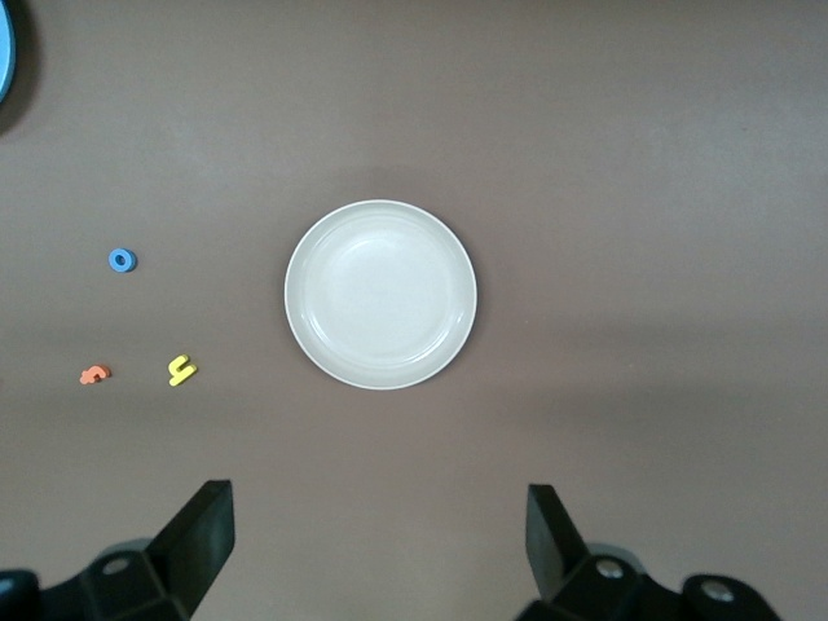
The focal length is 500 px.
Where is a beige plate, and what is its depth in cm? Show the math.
Pixel: (381, 295)
Edges: (283, 294), (476, 294)
Span in the image = 476 − 283 = 193 px
Real span ≈ 19.9 cm
Depth = focal length × real span ÷ span in the image = 500 × 19.9 ÷ 193 = 51.6 cm
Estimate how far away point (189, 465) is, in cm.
58.6
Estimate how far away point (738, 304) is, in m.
0.530
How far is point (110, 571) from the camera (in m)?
0.103
